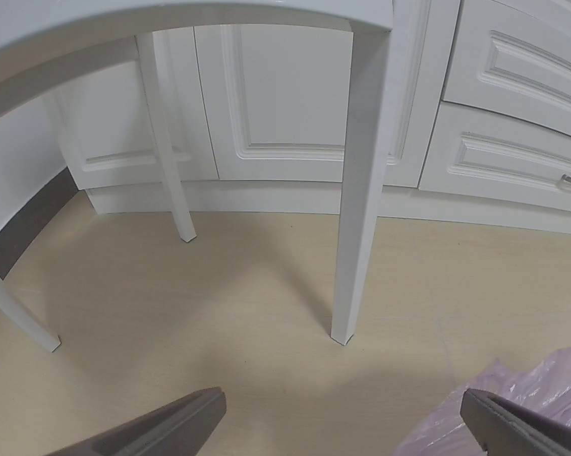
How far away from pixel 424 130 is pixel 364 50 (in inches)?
13.76

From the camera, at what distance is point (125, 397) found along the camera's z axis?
296mm

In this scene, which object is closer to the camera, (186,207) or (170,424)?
(170,424)

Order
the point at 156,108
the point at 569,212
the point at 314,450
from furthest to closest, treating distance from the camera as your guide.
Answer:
the point at 569,212, the point at 156,108, the point at 314,450

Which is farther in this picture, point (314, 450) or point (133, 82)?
point (133, 82)

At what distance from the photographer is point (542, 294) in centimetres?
34.3

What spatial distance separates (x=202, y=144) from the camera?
500 millimetres

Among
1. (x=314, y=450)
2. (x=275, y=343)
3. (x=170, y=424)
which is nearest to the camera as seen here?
(x=170, y=424)

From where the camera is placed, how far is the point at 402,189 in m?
0.505

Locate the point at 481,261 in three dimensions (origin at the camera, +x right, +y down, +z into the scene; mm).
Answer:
(391, 58, 429)

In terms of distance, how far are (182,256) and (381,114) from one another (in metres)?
0.459

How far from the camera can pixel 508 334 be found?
29.9 centimetres

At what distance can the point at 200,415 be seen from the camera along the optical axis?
0.250 feet

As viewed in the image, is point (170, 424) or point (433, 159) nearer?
point (170, 424)

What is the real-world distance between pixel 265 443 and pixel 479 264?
488mm

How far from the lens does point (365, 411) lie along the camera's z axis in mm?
258

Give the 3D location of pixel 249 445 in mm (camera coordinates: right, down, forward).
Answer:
(-53, 246, 242)

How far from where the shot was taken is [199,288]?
44.0 cm

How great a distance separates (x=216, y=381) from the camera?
1.019 feet

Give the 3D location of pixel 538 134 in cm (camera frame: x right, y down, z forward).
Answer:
(47.5, -20.6, 35.1)

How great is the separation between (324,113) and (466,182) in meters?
0.318

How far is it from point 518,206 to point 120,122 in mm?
886

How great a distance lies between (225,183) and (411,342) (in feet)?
1.526
